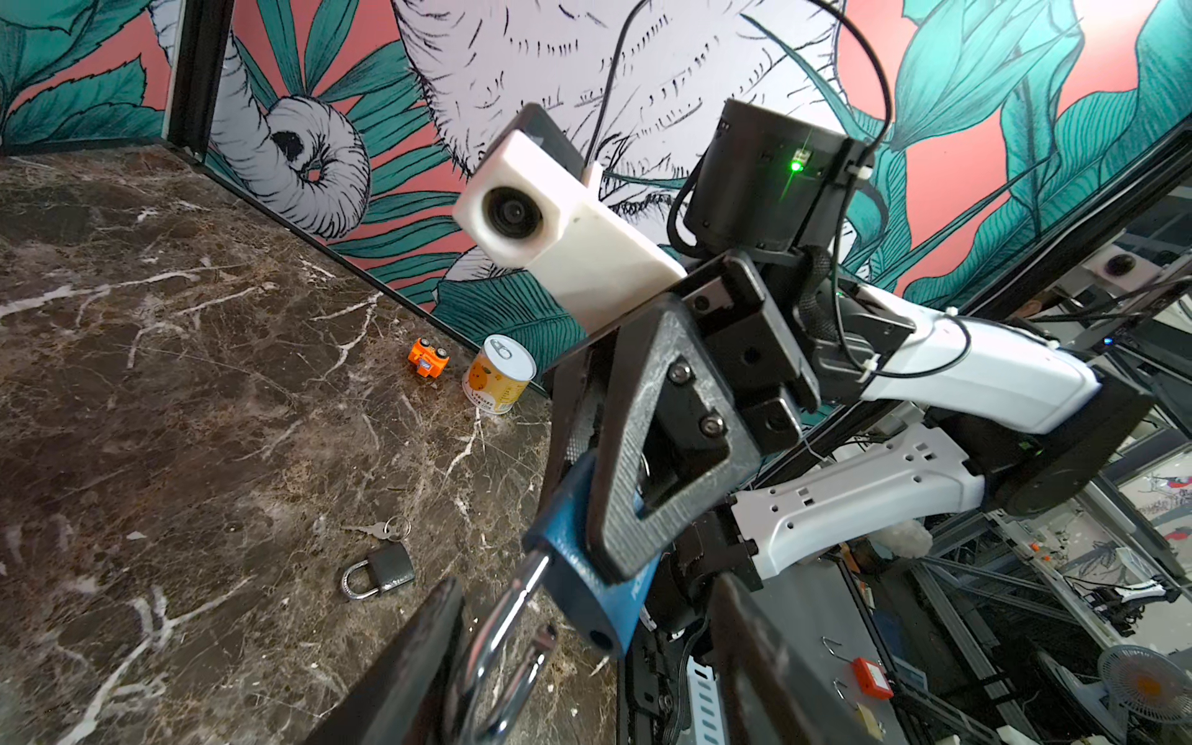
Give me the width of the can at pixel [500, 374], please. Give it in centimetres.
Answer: 7.0 centimetres
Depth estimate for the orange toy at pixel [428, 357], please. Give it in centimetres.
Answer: 50.0 centimetres
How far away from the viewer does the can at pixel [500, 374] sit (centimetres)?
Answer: 50.4 centimetres
